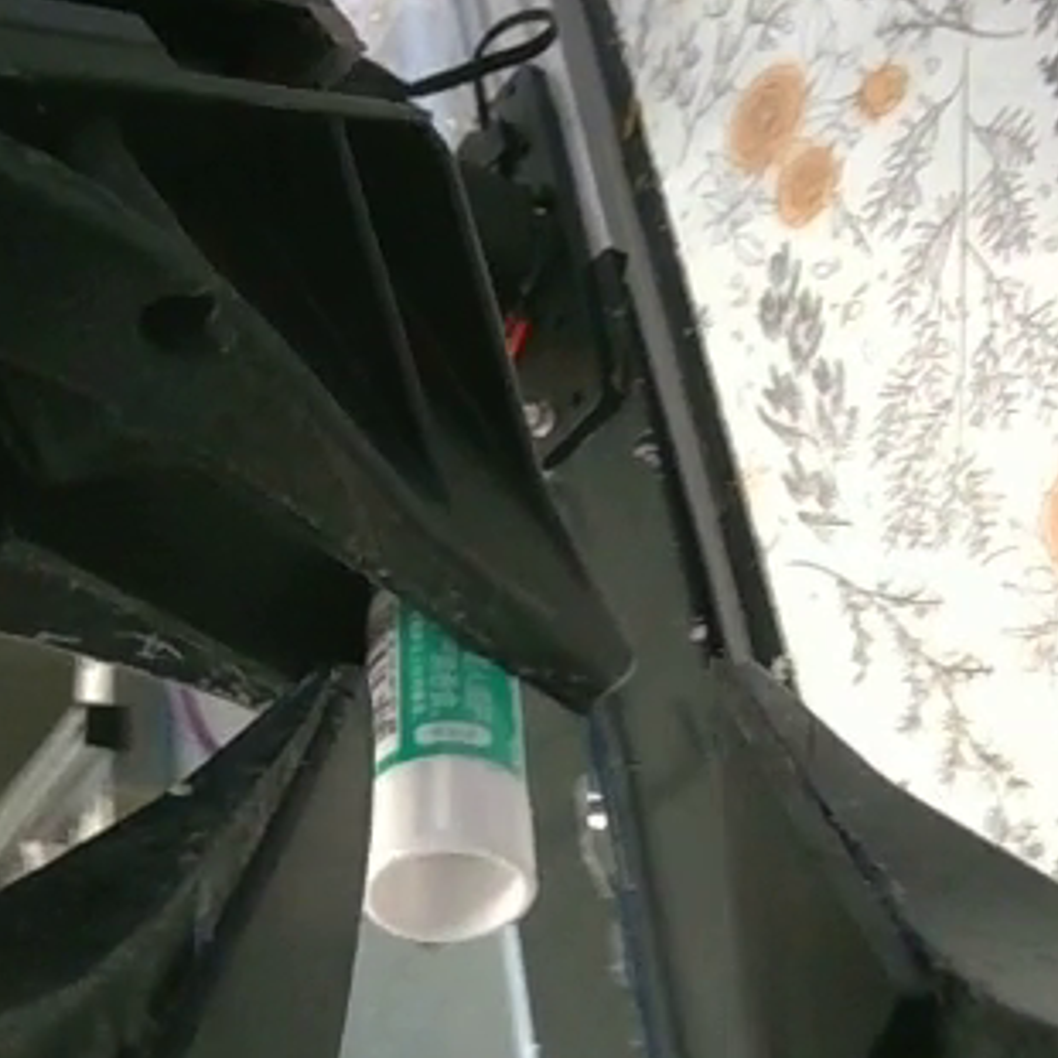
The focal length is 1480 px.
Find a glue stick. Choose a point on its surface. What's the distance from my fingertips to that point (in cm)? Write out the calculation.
Where the fingertips would meet: pixel (538, 686), depth: about 14.9 cm
Glue stick: pixel (445, 882), depth: about 16.4 cm
Forward = object depth - fingertip depth = 16.4 - 14.9 = 1.5 cm
Right of the fingertips: about -1.0 cm
Down from the fingertips: about 2.4 cm
Straight-line distance = sqrt(forward^2 + right^2 + down^2) = sqrt(1.5^2 + (-1.0)^2 + 2.4^2) = 3.0 cm
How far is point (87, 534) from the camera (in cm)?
17.0
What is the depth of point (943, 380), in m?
0.422
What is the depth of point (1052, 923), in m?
0.081
